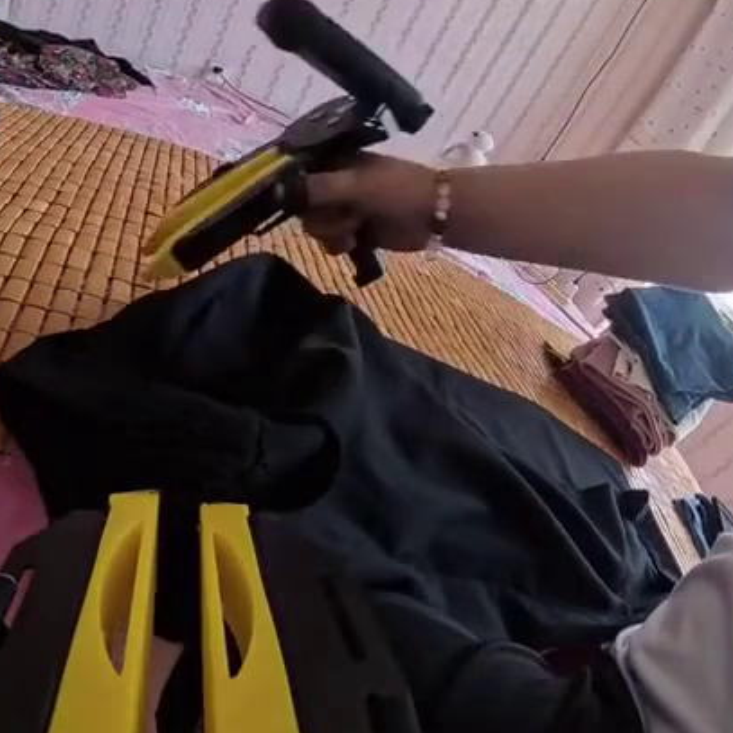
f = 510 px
(1) Determine whether the bamboo mat located at (x=76, y=208) or the spot at (x=562, y=148) is closer to the camera.
Solution: the bamboo mat located at (x=76, y=208)
(2) whether the spot at (x=582, y=454) is farther from the viewer than the spot at (x=604, y=494)
Solution: yep
(3) Judging from the image, how far is the spot at (x=582, y=454) from the spot at (x=458, y=294)?
Solution: 43.0 cm
(4) please estimate depth for the spot at (x=350, y=663)
Solution: 7.4 cm
(5) Give an estimate of the distance between the bamboo mat located at (x=76, y=208) and the spot at (x=350, y=663).
Solution: 62.9 cm
(6) Give the depth of the spot at (x=240, y=76) relative to the camera.
Solution: 188.4 cm
